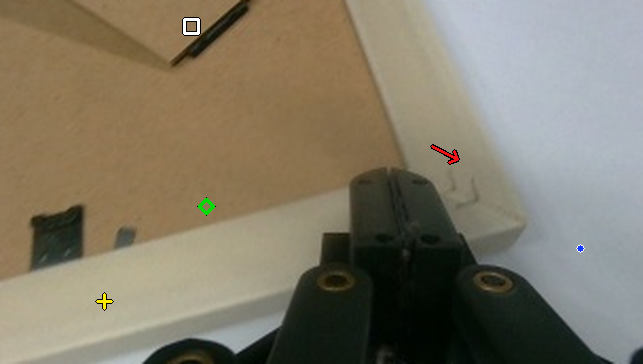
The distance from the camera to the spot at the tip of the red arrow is 11.9 cm.
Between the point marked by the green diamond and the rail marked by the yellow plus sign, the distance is 3.8 cm.
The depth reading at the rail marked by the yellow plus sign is 12.3 cm.
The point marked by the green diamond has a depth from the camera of 11.9 cm.
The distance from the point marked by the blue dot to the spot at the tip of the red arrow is 4.5 cm.
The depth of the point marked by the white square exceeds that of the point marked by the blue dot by 3.8 cm.
